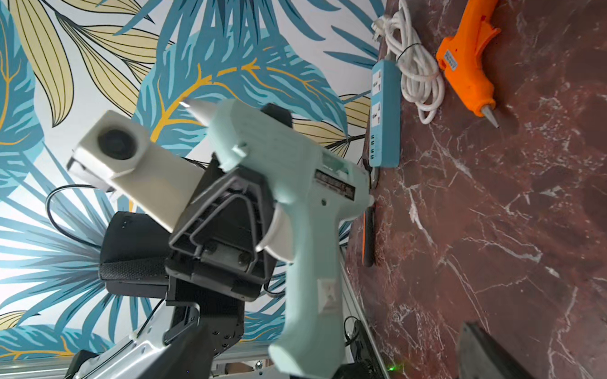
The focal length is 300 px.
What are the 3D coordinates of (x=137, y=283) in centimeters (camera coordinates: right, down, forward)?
(-14.1, 7.5, 28.5)

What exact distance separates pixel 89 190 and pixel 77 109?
0.150 m

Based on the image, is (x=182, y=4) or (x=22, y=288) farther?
(x=22, y=288)

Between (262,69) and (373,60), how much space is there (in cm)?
23.7

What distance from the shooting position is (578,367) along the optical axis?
20.7 cm

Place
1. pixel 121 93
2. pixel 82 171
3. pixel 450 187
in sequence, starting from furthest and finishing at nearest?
pixel 121 93 > pixel 450 187 > pixel 82 171

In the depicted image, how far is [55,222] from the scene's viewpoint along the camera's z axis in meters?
0.661

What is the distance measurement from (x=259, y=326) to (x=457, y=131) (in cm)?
70.9

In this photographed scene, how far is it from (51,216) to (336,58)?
63.8cm

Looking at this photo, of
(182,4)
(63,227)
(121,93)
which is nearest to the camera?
(182,4)

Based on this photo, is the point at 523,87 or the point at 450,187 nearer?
the point at 523,87

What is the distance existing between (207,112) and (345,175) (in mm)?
83

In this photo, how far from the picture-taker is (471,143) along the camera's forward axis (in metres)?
0.310

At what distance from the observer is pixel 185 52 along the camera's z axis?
573mm

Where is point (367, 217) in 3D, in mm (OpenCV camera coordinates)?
(119, 47, 556)

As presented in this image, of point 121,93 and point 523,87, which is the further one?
point 121,93

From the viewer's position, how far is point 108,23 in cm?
53.9

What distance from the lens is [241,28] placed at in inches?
22.47

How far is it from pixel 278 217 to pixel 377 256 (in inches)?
16.31

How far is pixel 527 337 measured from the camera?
0.807ft

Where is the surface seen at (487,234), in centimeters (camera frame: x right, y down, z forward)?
(18.2, 4.1, 28.8)

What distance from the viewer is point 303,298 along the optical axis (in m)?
0.149

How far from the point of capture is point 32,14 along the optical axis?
519mm
